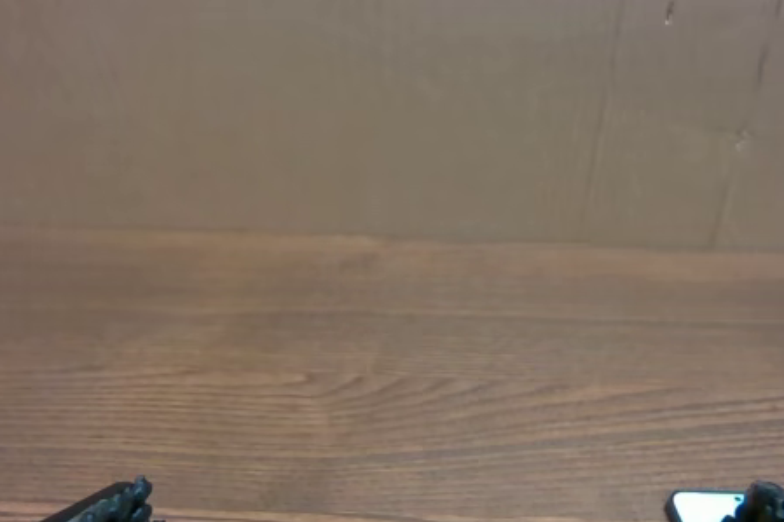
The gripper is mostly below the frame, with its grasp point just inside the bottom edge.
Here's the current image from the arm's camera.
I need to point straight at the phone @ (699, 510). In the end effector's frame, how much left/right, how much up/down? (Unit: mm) The gripper should go 148mm to the right and 156mm down.
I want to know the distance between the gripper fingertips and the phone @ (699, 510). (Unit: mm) 265mm in a straight line.
